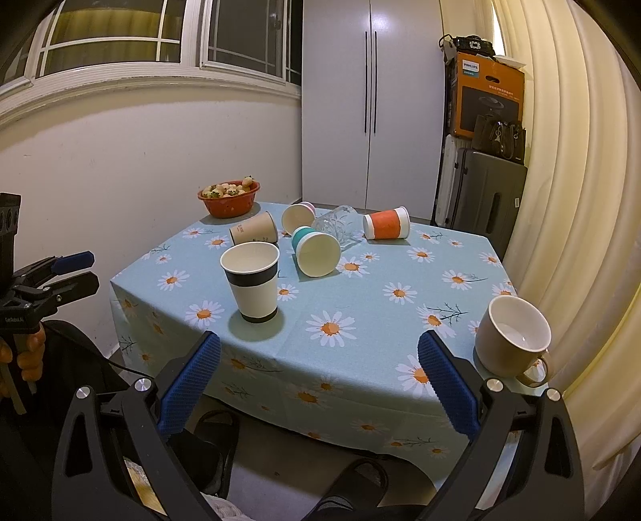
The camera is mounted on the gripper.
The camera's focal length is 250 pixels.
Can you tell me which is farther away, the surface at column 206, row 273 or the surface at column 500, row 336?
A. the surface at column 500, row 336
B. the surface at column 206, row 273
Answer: B
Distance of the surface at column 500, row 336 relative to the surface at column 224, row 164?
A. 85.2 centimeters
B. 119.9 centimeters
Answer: B
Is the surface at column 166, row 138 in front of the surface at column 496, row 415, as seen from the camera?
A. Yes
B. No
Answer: B
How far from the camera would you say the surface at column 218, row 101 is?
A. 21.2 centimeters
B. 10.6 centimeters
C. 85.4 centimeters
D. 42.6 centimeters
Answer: C
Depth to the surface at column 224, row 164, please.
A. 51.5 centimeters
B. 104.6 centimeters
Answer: B
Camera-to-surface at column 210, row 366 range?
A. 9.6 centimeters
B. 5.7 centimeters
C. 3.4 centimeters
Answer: A
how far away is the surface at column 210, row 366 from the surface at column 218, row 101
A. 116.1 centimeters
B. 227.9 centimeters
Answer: A
